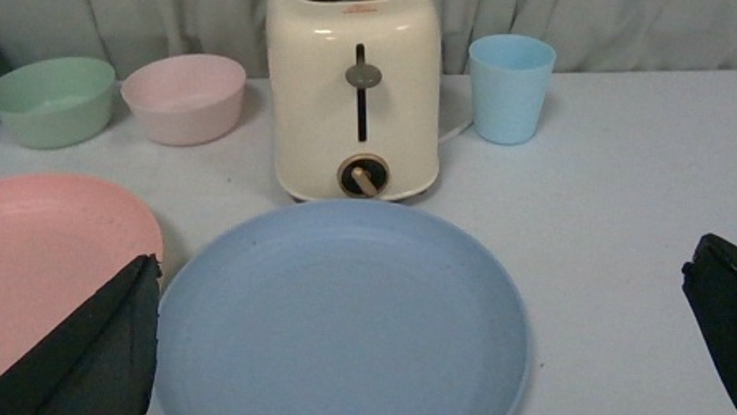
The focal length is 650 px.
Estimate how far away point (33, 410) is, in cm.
6.6
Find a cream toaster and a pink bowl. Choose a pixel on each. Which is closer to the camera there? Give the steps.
Cream toaster: at (352, 61), depth ≈ 45.6 cm
Pink bowl: at (178, 98), depth ≈ 68.4 cm
Compare the depths: 45.6 < 68.4
Closer to the camera: cream toaster
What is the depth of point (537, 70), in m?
0.57
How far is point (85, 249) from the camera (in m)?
0.49
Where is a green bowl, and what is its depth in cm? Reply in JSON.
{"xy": [41, 96], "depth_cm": 67.7}
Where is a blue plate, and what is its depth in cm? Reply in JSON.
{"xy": [345, 337], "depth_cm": 41.4}
